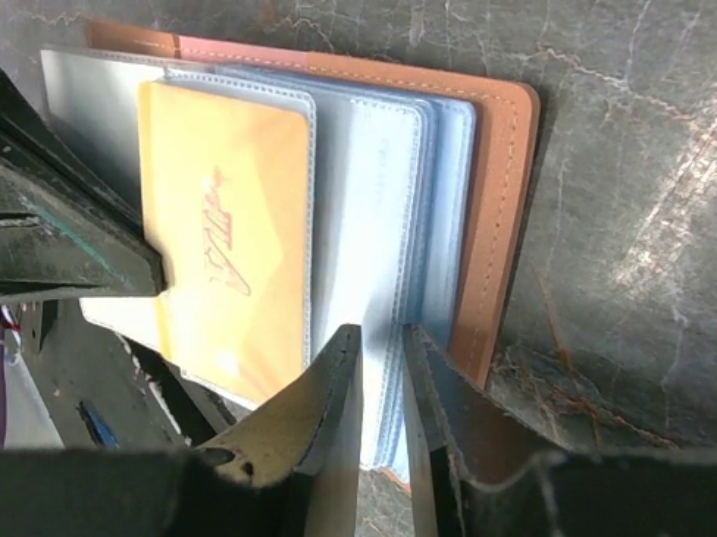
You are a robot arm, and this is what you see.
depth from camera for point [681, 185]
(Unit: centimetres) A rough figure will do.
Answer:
11 centimetres
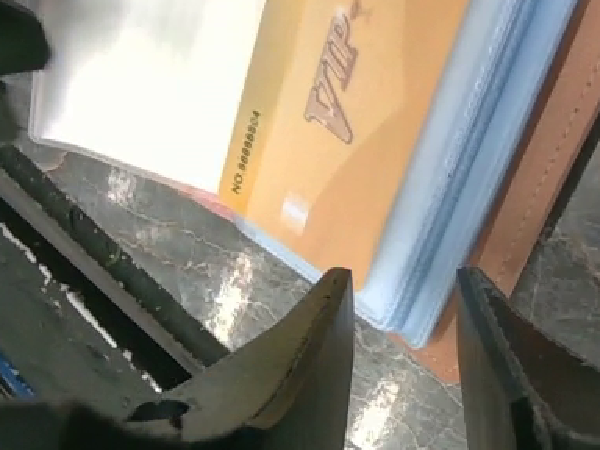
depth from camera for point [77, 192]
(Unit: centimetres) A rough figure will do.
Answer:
26 centimetres
